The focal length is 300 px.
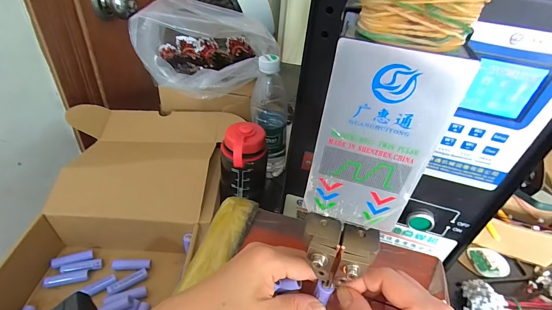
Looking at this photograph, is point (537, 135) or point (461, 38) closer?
point (461, 38)

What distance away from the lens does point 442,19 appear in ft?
0.477

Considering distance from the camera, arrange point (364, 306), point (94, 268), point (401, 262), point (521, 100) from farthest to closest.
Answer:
point (94, 268), point (401, 262), point (521, 100), point (364, 306)

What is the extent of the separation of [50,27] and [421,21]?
0.577 metres

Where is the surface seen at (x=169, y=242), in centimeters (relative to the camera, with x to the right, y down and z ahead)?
(-15.6, 13.0, 43.7)

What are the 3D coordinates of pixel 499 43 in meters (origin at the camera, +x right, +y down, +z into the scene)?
(0.173, -0.086, 0.243)

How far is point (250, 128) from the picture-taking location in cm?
41.2

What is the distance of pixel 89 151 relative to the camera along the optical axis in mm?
501

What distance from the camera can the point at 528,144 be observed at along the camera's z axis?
0.916 feet

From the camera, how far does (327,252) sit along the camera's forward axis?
22.1 centimetres

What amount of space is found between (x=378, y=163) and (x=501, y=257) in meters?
0.456

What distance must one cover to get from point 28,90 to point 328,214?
21.83 inches

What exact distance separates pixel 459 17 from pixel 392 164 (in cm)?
8.4

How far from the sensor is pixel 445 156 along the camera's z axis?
0.310 m

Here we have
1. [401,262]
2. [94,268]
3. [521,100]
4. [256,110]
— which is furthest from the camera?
[256,110]

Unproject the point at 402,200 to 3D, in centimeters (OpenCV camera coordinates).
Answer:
(8.3, 3.1, 20.1)

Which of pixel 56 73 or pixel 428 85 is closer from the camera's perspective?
pixel 428 85

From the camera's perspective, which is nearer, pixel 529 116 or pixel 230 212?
pixel 529 116

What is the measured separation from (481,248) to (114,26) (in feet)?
2.618

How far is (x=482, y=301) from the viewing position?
395mm

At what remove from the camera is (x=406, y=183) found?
194mm

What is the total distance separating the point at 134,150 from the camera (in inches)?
23.39

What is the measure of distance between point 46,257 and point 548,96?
58.1 cm
